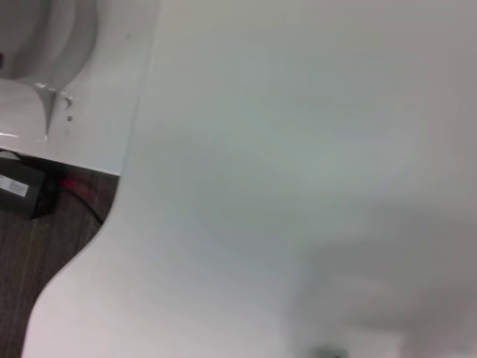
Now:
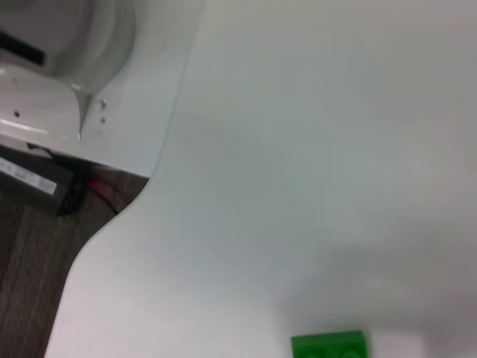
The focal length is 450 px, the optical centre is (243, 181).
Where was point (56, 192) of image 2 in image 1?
[28, 194]
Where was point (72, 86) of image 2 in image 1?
[36, 85]
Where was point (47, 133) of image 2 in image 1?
[12, 136]
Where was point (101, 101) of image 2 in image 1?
[67, 98]
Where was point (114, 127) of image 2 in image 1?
[82, 125]
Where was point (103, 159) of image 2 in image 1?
[74, 160]
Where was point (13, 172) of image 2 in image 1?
out of view
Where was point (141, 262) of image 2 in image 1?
[109, 302]
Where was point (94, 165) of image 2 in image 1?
[65, 164]
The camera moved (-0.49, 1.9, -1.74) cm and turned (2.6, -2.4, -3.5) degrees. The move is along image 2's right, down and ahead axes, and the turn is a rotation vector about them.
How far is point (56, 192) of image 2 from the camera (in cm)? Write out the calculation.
Match in image 1: (28, 194)
Lens distortion: small
Corrected for the turn = (28, 194) rotated by (-2.6, 2.4, 3.5) degrees = (49, 202)
Shift in y = 202 - 192 = 10 px
Pixels from centre = 202 - 181 = 21 px
Depth = (focal length * move down - pixels from centre * move ahead) / shift = (450 * 1.9 - 21 * (-1.74)) / 10 = (855 - (-36.54)) / 10 = 891.54 / 10 = 89.2 cm
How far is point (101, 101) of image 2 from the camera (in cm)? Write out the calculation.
Match in image 1: (67, 98)
Lens distortion: small
Corrected for the turn = (67, 98) rotated by (-2.6, 2.4, 3.5) degrees = (94, 110)
Shift in y = 110 - 101 = 9 px, too small to triangulate
Depth by eye ~ 69.3 cm
